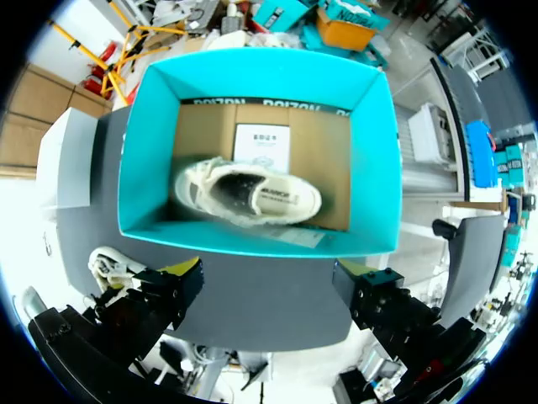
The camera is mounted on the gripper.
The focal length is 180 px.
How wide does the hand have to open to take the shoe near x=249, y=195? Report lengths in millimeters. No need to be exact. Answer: 89
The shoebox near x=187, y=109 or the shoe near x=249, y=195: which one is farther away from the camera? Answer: shoebox
